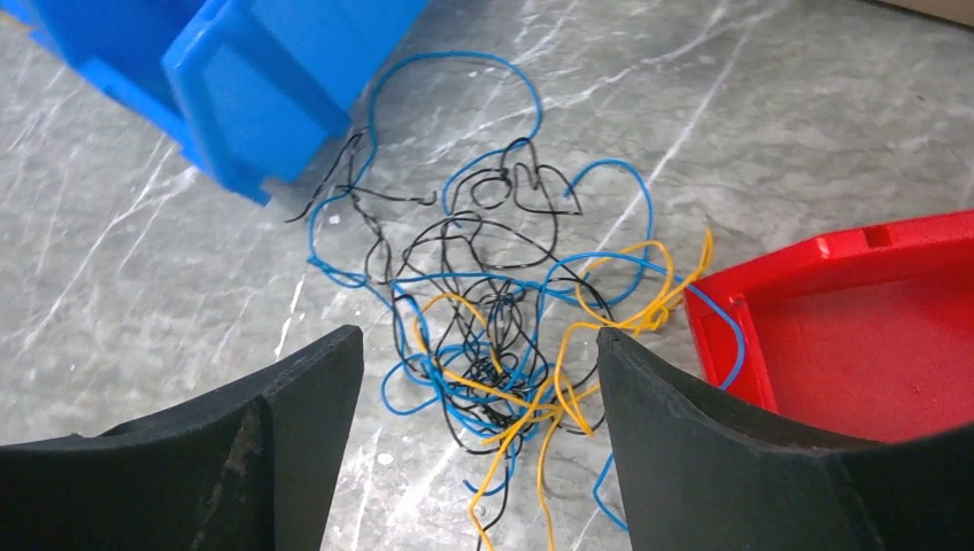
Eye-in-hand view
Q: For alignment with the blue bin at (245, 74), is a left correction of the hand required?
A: yes
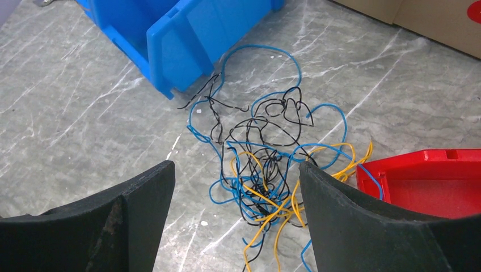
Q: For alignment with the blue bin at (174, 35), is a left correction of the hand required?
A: yes
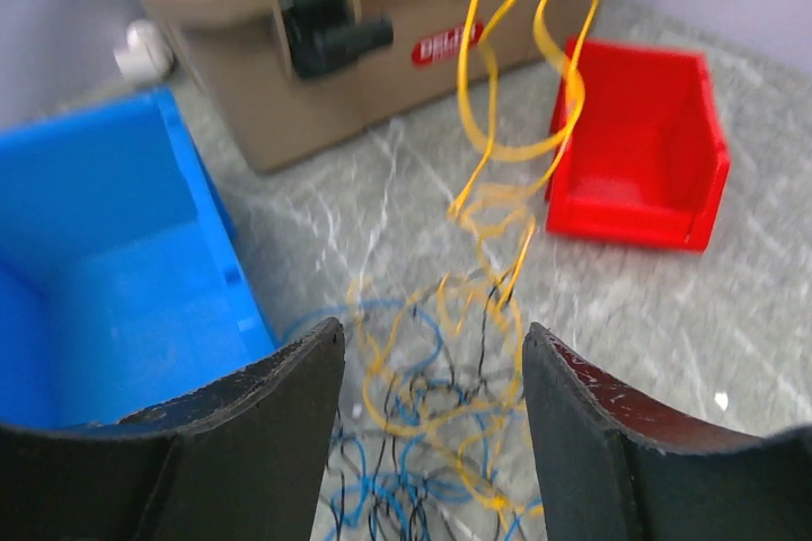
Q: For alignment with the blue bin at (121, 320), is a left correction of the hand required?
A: yes
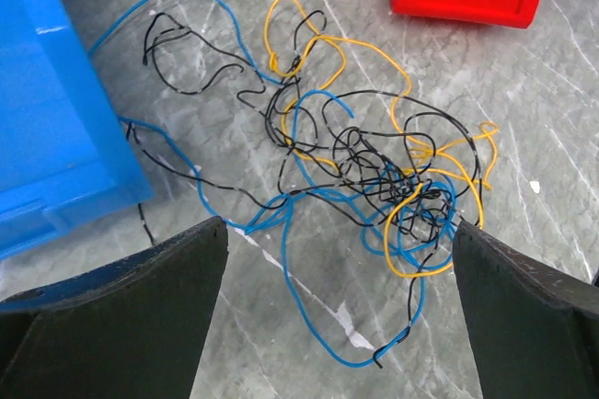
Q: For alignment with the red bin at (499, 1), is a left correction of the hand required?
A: no
